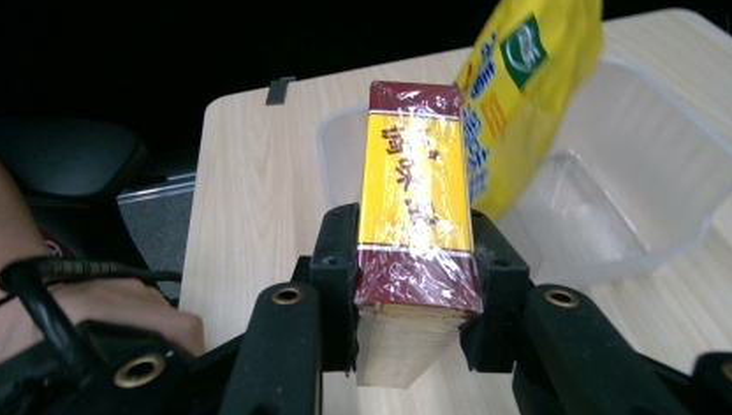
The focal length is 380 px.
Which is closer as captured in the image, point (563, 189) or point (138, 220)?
point (563, 189)

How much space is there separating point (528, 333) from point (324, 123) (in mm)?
228

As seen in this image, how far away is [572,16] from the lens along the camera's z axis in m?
0.143

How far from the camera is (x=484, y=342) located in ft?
0.253

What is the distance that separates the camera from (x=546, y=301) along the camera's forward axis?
6.9 centimetres

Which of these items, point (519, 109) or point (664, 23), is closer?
point (519, 109)

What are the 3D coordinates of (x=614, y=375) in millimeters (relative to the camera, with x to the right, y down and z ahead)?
(33, 23, 51)

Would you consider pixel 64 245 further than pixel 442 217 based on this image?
Yes

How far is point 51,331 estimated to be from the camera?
12.3cm

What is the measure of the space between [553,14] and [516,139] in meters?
0.051

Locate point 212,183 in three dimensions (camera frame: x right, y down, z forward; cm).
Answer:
(-15.2, -2.3, 37.6)

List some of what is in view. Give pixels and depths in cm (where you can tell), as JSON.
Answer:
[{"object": "box", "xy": [417, 224], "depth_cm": 8.1}, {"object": "pouch", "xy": [527, 92], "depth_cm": 16.0}, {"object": "clear tub", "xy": [643, 197]}]

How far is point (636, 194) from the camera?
0.966 ft

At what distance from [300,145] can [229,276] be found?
15.5 cm

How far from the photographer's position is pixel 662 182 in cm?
26.8

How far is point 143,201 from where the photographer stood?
1250mm

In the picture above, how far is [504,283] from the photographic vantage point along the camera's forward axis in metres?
0.073

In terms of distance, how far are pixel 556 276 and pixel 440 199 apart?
18.2cm
